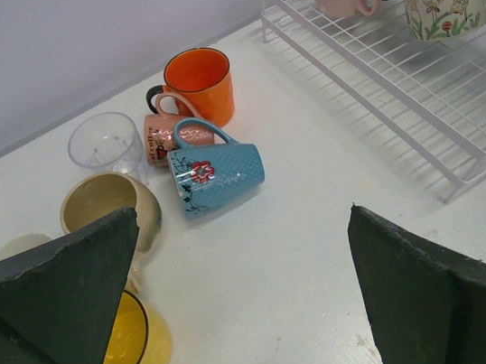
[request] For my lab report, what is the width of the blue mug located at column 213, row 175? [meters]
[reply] 0.104
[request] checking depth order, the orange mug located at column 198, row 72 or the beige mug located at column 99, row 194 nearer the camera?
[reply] beige mug
